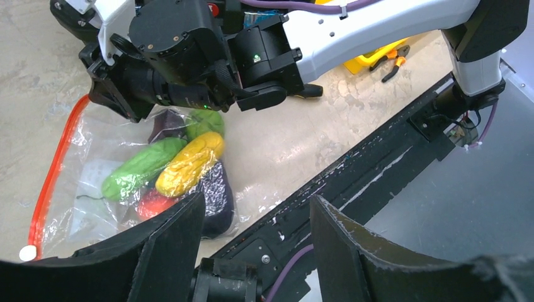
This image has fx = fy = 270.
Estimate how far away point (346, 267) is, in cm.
7.9
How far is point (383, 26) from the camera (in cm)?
26.1
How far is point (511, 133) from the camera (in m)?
0.636
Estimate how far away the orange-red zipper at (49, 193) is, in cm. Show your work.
Actual size ~ 23.4 cm
Endpoints: (34, 244), (78, 101)
Size in the image = sqrt((78 - 34)**2 + (244 - 101)**2) = 150 px
Distance = focal length * actual size / size in the image = 270 * 23.4 / 150 = 42.1 cm
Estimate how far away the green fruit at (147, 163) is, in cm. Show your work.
Actual size ~ 13.7 cm
Endpoints: (103, 196), (180, 139)
Size in the image = sqrt((180 - 103)**2 + (196 - 139)**2) = 96 px
Distance = focal length * actual size / size in the image = 270 * 13.7 / 96 = 38.5 cm
